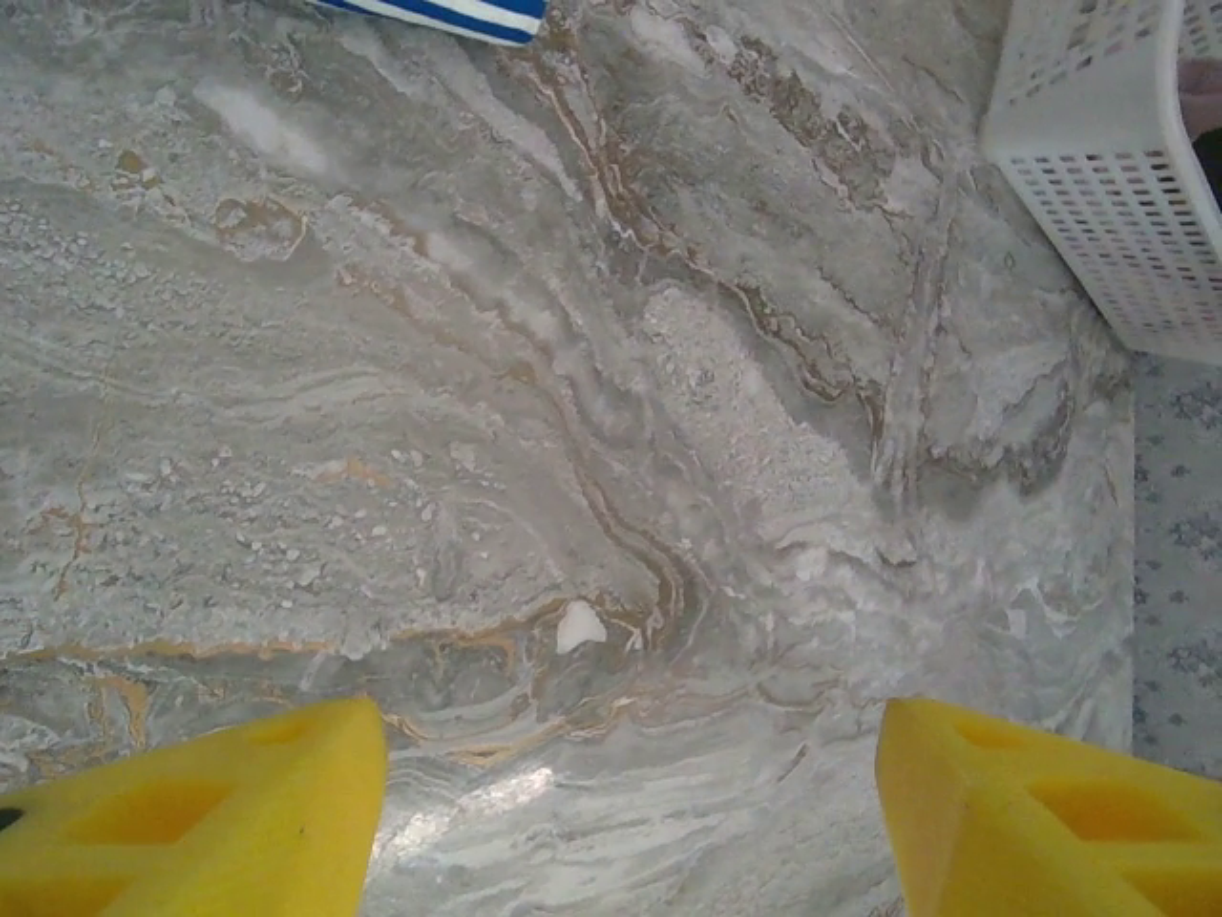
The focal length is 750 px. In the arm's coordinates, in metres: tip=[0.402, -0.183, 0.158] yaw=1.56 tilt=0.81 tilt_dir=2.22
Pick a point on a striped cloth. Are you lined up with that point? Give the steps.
Striped cloth: pixel (493, 29)
Where the gripper would land if it went straight down: (299, 593)
Error right in the image ≈ 0.046 m
Error up in the image ≈ 0.161 m
Image right, in the arm's axes = (cos(yaw), sin(yaw)) = (cos(1.56), sin(1.56)) = (0.011, 1.000)
Image up, in the arm's axes = (-sin(yaw), cos(yaw)) = (-1.000, 0.011)
Move = error right · image right + error up · image up = 0.046 · (0.011, 1.000) + 0.161 · (-1.000, 0.011) = (-0.160, 0.048) m
Goal = tip + move = (0.402, -0.183) + (-0.160, 0.048) = (0.242, -0.135) m
Length of the move = √((-0.160)² + 0.048²) = 0.167 m
Lined up (within 0.02 m)? 0.167 ≥ 0.02, so no
